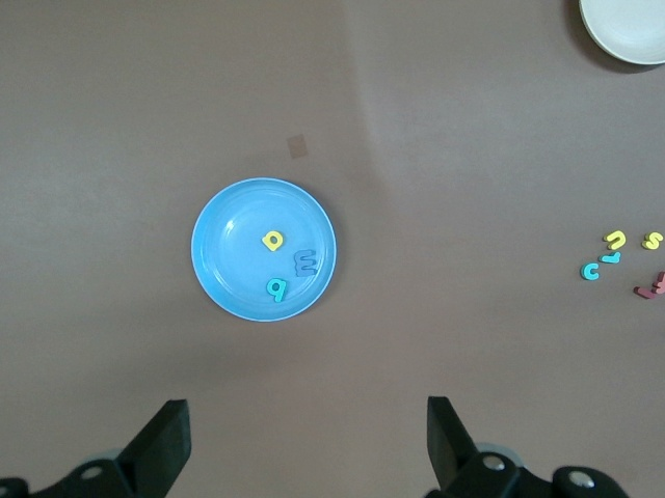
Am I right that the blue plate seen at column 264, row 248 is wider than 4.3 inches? Yes
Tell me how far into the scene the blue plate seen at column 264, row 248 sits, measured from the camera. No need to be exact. 57 centimetres
